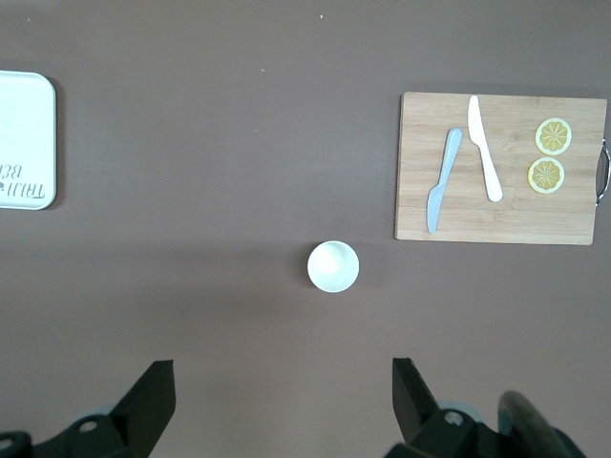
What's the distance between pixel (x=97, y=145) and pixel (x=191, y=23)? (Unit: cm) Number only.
25.3
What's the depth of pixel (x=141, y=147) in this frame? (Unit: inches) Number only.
24.0
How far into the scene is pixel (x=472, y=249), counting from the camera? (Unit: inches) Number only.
24.6
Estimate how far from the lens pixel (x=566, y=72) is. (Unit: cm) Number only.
60.0
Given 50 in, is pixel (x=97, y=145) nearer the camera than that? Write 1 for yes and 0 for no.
1
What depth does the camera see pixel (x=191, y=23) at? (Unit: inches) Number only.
23.4
